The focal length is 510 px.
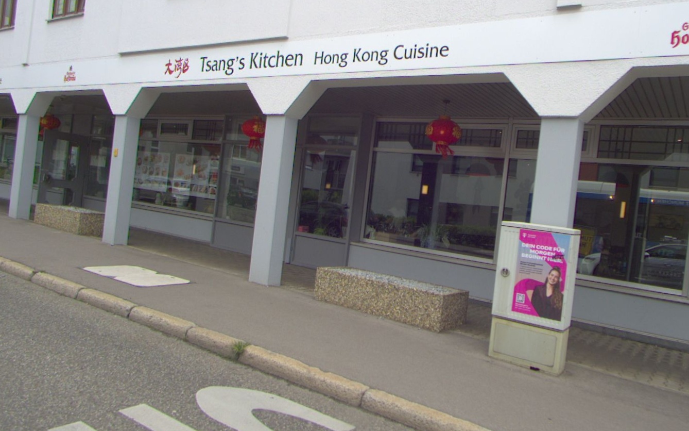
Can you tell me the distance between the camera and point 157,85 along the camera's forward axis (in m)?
9.76

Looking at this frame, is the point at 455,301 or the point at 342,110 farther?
the point at 342,110

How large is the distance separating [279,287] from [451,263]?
9.53 feet

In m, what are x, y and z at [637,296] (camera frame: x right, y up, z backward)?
(4.13, -1.09, -6.79)

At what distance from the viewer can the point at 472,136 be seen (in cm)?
1031

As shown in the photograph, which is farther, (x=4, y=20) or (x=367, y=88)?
(x=4, y=20)

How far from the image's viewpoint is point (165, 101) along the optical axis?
38.7ft

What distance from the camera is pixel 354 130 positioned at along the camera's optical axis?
38.1ft

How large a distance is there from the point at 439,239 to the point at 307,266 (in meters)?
2.81

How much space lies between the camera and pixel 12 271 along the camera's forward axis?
7504 millimetres

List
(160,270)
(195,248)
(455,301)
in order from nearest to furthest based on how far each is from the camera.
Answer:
(455,301) → (160,270) → (195,248)

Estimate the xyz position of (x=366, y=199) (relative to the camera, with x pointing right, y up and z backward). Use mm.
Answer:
(445, 304, -10019)

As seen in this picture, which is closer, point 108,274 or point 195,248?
point 108,274

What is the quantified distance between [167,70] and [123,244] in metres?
3.46

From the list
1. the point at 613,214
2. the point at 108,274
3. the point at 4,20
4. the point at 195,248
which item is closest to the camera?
the point at 108,274

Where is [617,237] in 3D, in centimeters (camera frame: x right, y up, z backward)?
(907, -71, -1602)

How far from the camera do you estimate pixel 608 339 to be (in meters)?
6.73

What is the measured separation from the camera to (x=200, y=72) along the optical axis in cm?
902

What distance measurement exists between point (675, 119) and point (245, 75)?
6.51 m

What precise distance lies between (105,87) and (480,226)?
31.8 ft

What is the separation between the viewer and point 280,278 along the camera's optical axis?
8034mm

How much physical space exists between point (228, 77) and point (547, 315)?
622 cm

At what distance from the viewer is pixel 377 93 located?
311 inches
